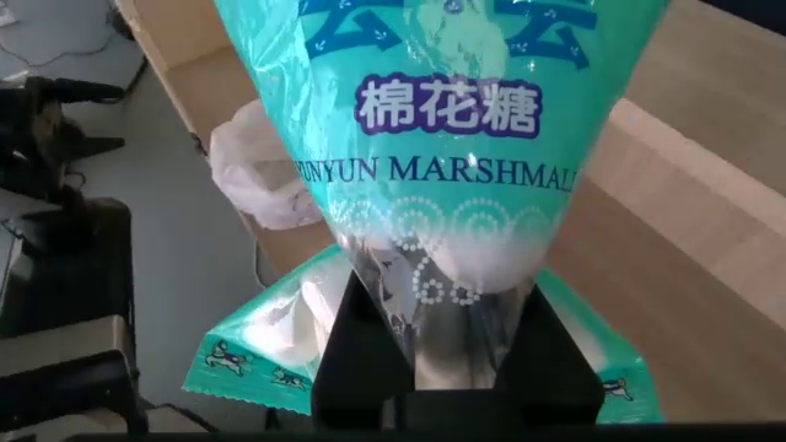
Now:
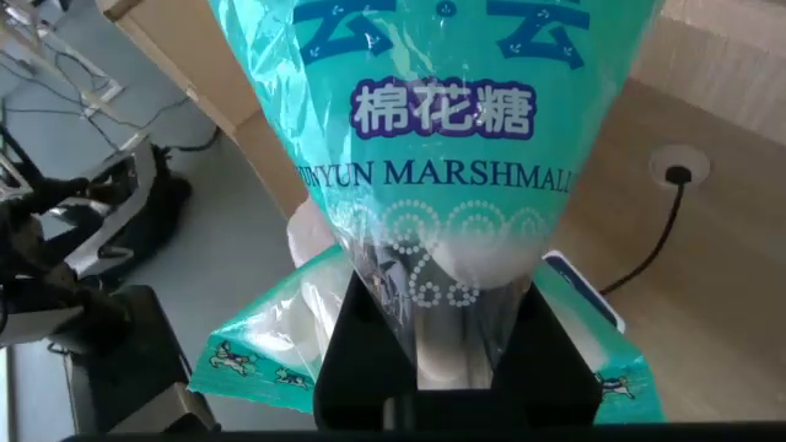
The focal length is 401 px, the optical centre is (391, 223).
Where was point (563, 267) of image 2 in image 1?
hidden
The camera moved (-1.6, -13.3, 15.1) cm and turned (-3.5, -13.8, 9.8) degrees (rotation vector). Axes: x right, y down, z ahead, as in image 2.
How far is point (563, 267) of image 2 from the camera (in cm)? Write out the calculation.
In image 1: hidden, so can't triangulate
Estimated depth ≈ 39.0 cm
